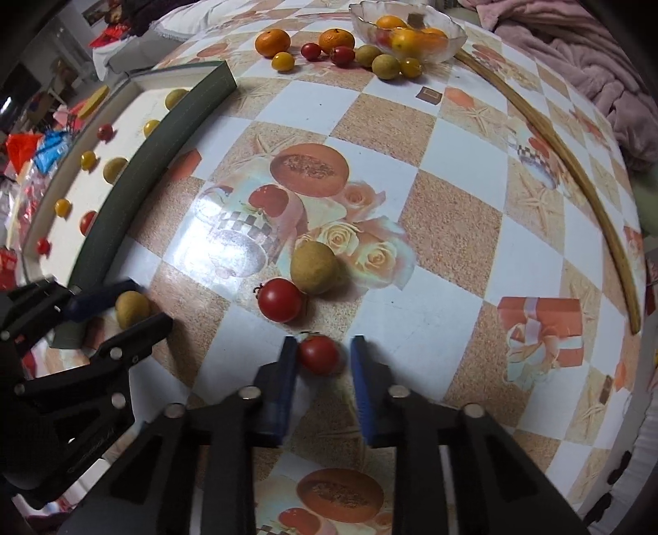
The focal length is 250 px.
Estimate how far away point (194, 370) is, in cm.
13.1
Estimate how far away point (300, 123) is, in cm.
16.1
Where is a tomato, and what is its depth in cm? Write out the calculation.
Position in the image: (319, 354)
Opposite edges: (320, 334), (320, 375)
Apparent span = 375 − 334 = 41 px
Actual span ≈ 2.0 cm
Depth = focal length × actual span / apparent span = 250 × 2.0 / 41 = 12.2 cm
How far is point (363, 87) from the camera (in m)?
0.167
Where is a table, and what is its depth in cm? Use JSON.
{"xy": [448, 230], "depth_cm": 13.6}
